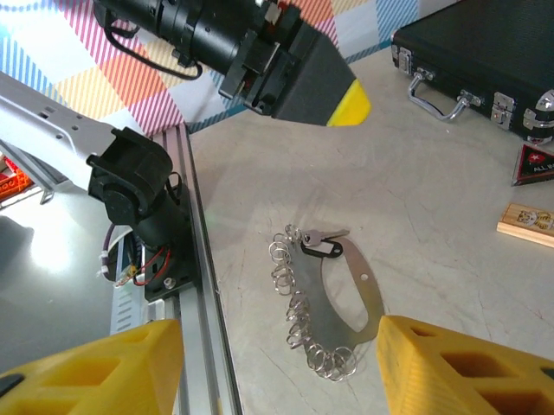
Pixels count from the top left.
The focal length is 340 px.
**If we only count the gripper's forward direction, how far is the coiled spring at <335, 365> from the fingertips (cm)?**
The along-axis distance from the fingertips to the coiled spring at <335, 365> works out to 13 cm.

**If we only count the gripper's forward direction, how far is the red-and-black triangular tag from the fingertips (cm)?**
The along-axis distance from the fingertips to the red-and-black triangular tag works out to 27 cm.

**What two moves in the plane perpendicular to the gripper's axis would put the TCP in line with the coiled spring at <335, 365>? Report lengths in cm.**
To line the gripper up with the coiled spring at <335, 365> in its own frame, it should move 5 cm right and 18 cm down.

